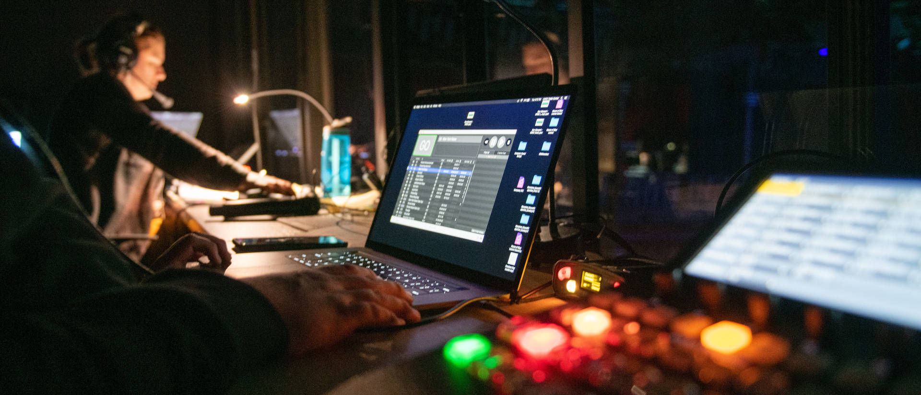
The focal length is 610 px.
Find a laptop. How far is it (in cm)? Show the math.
Pixel: (458, 196)
Edges: (248, 273), (571, 99)
Span in pixels = √((571 - 248)² + (273 - 99)²) = 367 px
Physical span ≈ 45.8 cm
Distance = focal length · physical span / span in pixels = 610 · 45.8 / 367 = 76.1 cm
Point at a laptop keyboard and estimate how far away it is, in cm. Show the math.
Pixel: (380, 270)
Edges: (288, 255), (465, 288)
Span in pixels = √((465 - 288)² + (288 - 255)²) = 180 px
Physical span ≈ 22.6 cm
Distance = focal length · physical span / span in pixels = 610 · 22.6 / 180 = 76.6 cm
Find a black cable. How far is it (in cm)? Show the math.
Pixel: (465, 304)
Edges: (358, 330), (552, 293)
Span in pixels = √((552 - 358)² + (330 - 293)²) = 197 px
Physical span ≈ 20.1 cm
Distance = focal length · physical span / span in pixels = 610 · 20.1 / 197 = 62.2 cm
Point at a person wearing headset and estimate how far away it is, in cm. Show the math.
Pixel: (132, 137)
Edges: (91, 38), (154, 233)
Span in pixels = √((154 - 91)² + (233 - 38)²) = 205 px
Physical span ≈ 55.1 cm
Distance = focal length · physical span / span in pixels = 610 · 55.1 / 205 = 164.0 cm
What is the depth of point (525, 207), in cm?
69.0
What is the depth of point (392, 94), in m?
1.630
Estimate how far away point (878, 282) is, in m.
0.466
